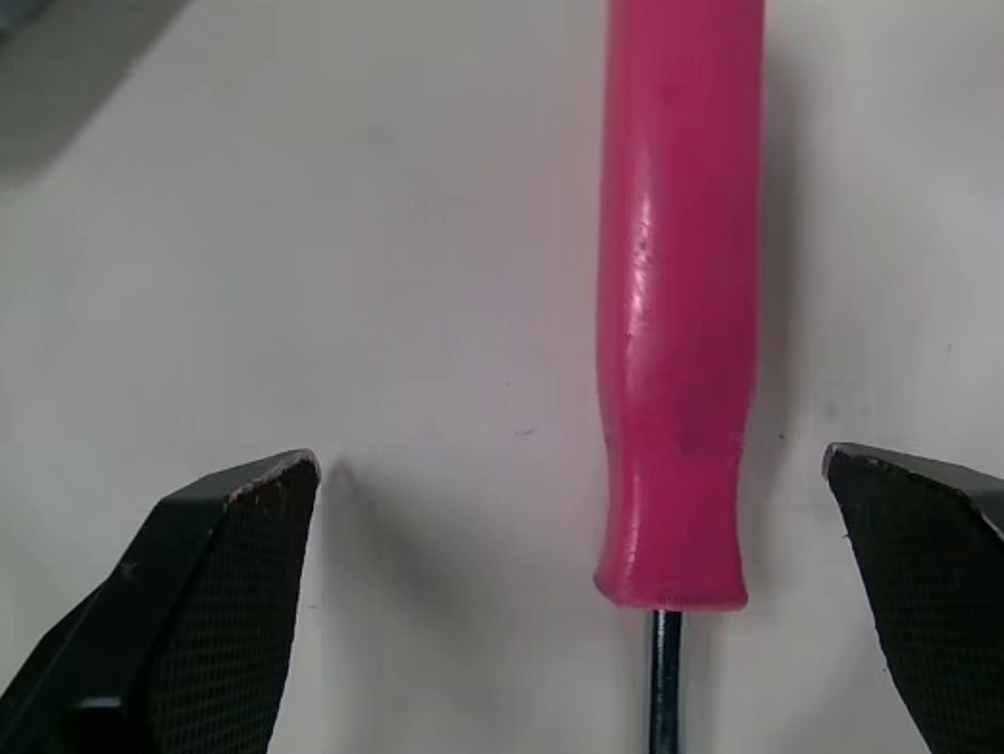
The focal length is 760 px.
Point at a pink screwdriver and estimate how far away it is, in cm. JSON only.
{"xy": [683, 112], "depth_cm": 9.3}
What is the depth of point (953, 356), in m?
0.109
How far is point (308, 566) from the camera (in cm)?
10.6
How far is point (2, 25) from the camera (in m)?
0.109
